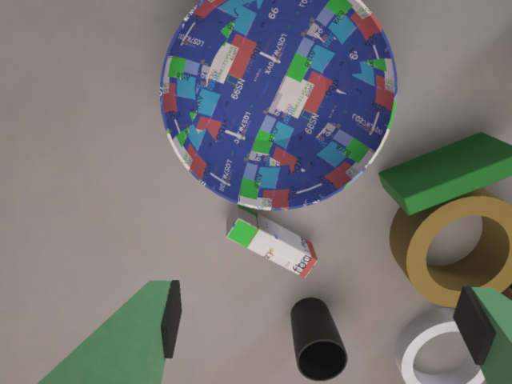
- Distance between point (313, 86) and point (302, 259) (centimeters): 15.4 cm
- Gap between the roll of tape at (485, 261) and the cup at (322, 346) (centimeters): 8.2 cm
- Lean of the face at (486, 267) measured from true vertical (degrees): 0 degrees
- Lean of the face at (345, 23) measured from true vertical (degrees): 32 degrees
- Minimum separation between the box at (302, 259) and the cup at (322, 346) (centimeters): 4.3 cm
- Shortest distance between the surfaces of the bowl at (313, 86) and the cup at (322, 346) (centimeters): 12.6 cm
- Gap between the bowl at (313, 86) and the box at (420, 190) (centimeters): 4.0 cm
